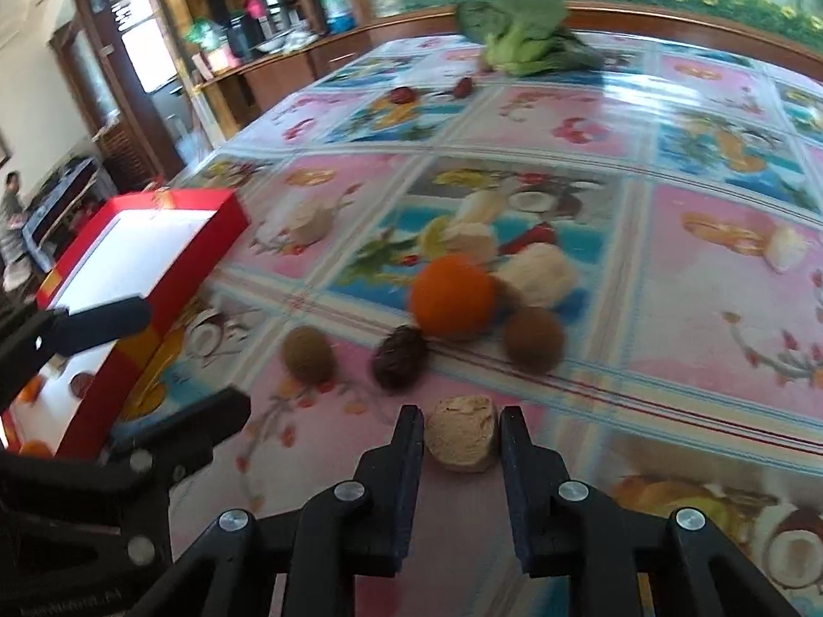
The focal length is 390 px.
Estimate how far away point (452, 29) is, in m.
1.044
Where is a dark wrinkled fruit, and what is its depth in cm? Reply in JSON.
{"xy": [400, 360], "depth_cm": 14.0}
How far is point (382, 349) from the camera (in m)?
0.145
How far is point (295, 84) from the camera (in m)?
1.258
